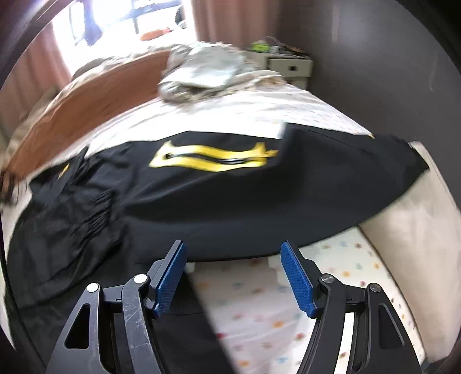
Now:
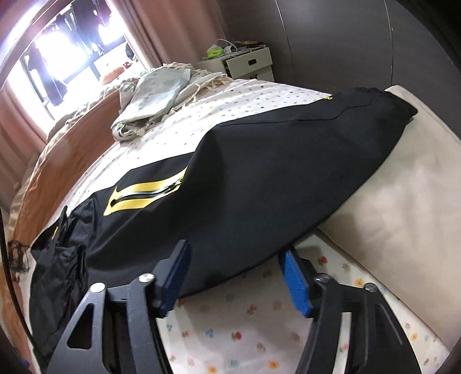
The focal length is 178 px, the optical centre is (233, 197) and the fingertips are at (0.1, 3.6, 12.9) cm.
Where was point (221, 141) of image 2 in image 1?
[305, 141]
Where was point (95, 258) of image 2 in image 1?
[140, 207]
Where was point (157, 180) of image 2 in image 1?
[225, 150]
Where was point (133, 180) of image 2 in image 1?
[196, 141]
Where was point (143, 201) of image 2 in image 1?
[211, 165]
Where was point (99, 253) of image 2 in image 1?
[149, 202]
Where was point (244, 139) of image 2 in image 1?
[326, 147]
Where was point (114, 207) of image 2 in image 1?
[170, 161]
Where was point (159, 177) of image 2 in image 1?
[227, 148]
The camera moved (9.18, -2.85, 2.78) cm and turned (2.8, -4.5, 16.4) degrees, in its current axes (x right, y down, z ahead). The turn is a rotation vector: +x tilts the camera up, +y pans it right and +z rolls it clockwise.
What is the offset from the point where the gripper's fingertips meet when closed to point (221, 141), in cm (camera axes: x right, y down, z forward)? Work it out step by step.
Match in image 1: (305, 141)
Lens distortion: too large to triangulate
Estimated depth ≈ 15.8 cm
Right of the camera ≈ -1.2 cm
Down from the camera ≈ -5.2 cm
Offset = (right, down, depth) - fingertips = (-1.2, -5.2, 15.8) - (0.1, 3.6, 12.9) = (-1.3, -8.8, 2.9) cm
Would the fingertips close on that exact spot? no
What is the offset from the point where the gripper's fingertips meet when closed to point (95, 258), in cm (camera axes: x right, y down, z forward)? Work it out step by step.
Match in image 1: (140, 207)
Lens distortion: too large to triangulate
Estimated depth ≈ 15.0 cm
Right of the camera ≈ -16.1 cm
Down from the camera ≈ 7.0 cm
Offset = (right, down, depth) - fingertips = (-16.1, 7.0, 15.0) - (0.1, 3.6, 12.9) = (-16.2, 3.4, 2.1) cm
Would the fingertips close on that exact spot? no
